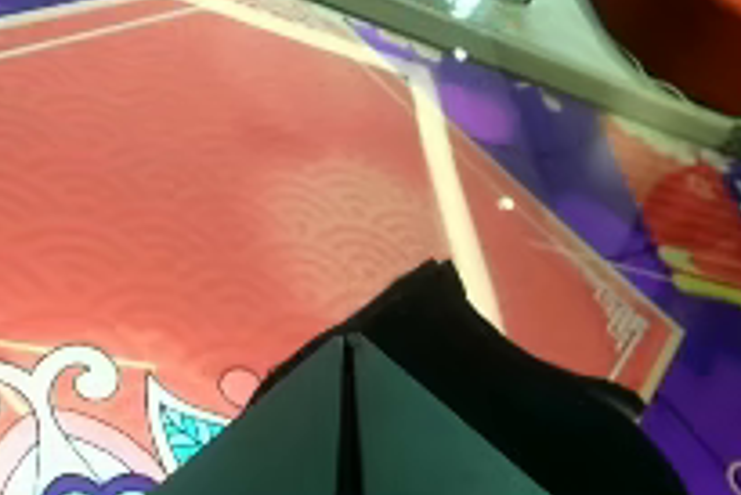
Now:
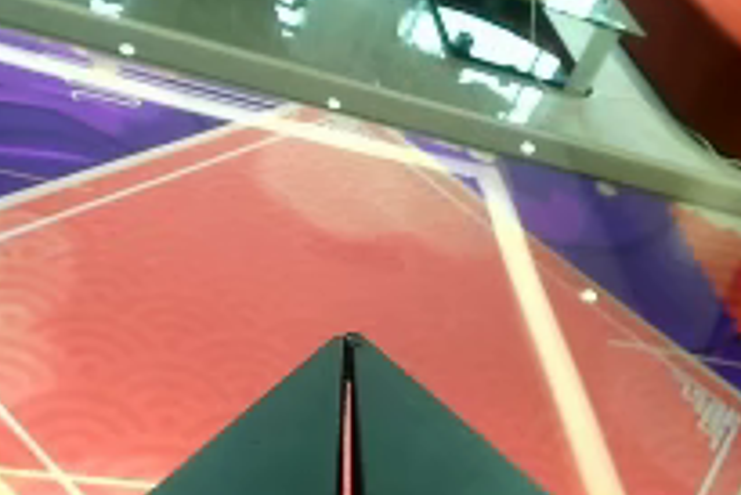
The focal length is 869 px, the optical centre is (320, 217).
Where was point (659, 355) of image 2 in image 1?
[574, 259]
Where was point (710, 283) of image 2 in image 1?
[630, 194]
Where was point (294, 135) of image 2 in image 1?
[226, 5]
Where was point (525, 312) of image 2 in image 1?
[448, 206]
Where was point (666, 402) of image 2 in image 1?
[575, 304]
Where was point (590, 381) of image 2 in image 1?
[505, 278]
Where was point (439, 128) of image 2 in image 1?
[377, 13]
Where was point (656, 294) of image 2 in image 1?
[575, 199]
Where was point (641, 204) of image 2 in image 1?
[571, 110]
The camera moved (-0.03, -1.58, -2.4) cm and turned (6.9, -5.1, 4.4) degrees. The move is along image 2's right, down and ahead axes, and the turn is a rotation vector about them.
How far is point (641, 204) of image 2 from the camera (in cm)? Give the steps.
Match in image 1: (571, 110)
Lens distortion: small
With the camera's turn undone = (571, 110) rotated by (-6.9, 5.1, -4.4) degrees = (649, 191)
Disparity in y = 191 - 204 = -13 px
Pixels from centre = 191 - 217 = -26 px
Depth = (focal length * move down - pixels from centre * move ahead) / disparity = (869 * (-1.58) - (-26) * (-2.4)) / (-13) = (-1373.02 - 62.4) / (-13) = -1435.42 / (-13) = 110.4 cm
